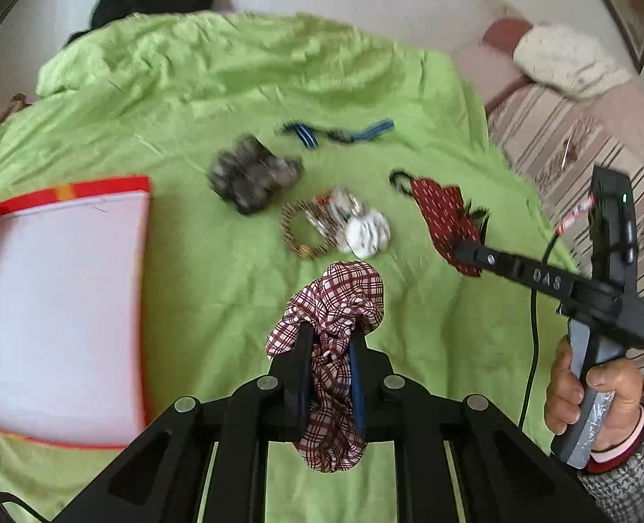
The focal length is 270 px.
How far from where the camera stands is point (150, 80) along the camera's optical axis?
1.141 ft

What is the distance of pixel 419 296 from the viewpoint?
0.903ft

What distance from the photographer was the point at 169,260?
8.80 inches

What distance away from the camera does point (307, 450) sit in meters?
0.089

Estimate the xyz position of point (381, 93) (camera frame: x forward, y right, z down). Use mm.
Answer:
(488, 125, -359)

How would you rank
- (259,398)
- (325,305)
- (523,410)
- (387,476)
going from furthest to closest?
1. (523,410)
2. (387,476)
3. (325,305)
4. (259,398)

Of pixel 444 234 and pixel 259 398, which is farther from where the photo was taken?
pixel 444 234

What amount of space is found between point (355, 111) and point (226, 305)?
0.458 m

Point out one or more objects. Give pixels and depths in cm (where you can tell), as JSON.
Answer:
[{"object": "grey scrunchie", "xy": [252, 177], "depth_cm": 25.3}, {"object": "green sheet", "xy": [201, 98], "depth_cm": 40.2}, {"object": "red-and-white plaid scrunchie", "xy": [342, 300], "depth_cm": 12.0}, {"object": "white scrunchie", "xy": [369, 234], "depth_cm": 28.3}, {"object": "blue-strapped watch", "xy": [338, 135], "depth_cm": 44.0}, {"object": "striped sofa", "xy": [554, 142]}]

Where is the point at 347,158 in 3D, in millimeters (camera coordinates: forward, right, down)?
(403, 39, -161)

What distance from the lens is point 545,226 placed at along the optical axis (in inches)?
17.24

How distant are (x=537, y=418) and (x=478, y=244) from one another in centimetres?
23.5

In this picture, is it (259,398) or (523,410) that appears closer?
(259,398)

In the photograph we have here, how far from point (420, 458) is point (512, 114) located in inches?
31.14

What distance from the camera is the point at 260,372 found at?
0.190 meters

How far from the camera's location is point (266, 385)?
3.10 inches

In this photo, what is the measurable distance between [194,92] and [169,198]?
0.932 feet

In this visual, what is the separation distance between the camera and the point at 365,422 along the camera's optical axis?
0.067 meters
